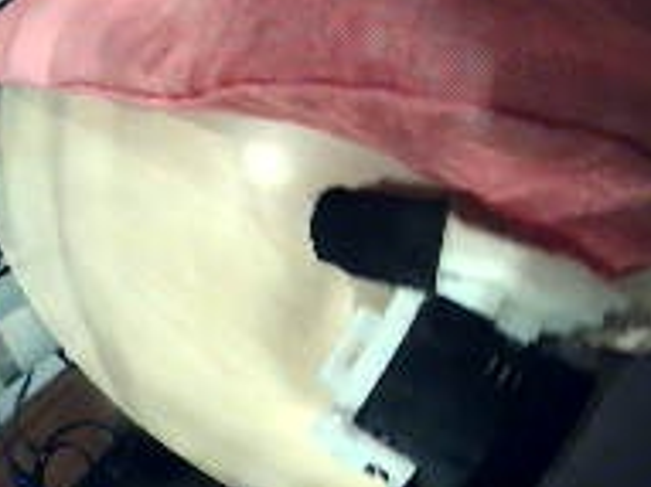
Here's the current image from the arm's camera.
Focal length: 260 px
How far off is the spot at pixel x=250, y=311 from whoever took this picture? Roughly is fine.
About 82 mm.
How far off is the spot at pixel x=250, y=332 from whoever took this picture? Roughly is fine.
About 86 mm.
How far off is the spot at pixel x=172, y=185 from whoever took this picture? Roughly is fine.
About 74 mm.
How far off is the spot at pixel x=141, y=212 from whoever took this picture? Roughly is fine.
About 83 mm.
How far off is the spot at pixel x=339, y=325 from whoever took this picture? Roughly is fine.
About 74 mm.
